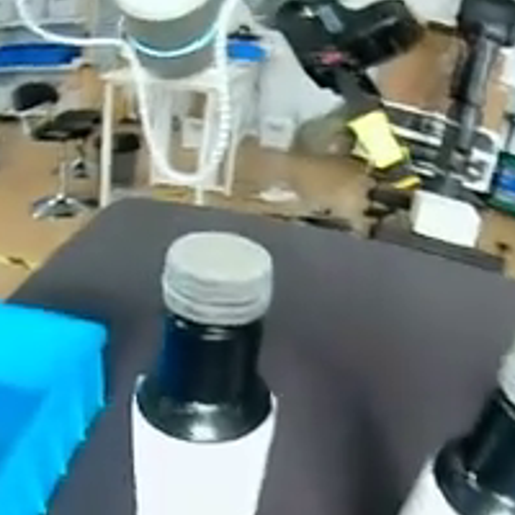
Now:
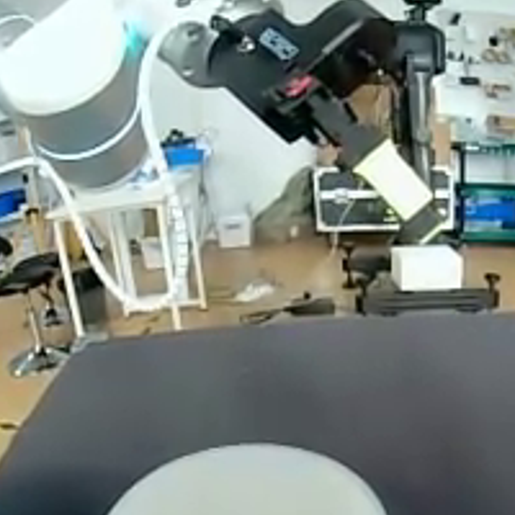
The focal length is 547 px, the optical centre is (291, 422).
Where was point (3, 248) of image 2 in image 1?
[50, 96]
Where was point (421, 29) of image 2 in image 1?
[504, 2]
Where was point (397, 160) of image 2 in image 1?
[386, 127]
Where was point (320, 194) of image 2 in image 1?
hidden
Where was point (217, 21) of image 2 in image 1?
out of view
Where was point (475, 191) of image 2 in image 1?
out of view
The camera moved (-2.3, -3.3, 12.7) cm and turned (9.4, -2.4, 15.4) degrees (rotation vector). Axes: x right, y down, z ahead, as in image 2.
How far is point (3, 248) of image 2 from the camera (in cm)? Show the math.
Same point in image 1: (50, 96)
Lens distortion: too large to triangulate
Depth ≈ 223.9 cm
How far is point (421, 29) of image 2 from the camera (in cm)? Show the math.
Same point in image 1: (504, 2)
Lens distortion: too large to triangulate
Depth ≈ 185.4 cm
